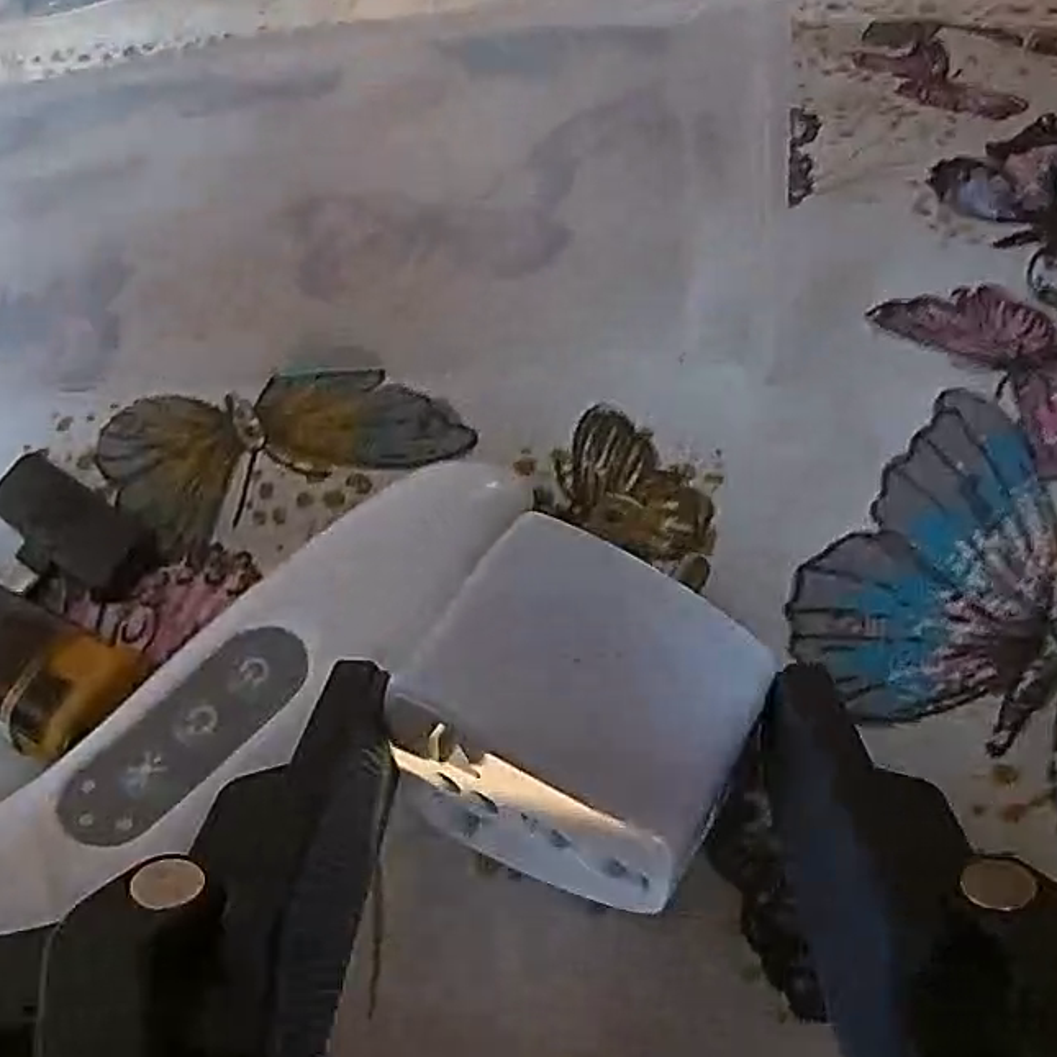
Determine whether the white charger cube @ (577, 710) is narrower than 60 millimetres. yes
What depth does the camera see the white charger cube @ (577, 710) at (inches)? 4.0 inches
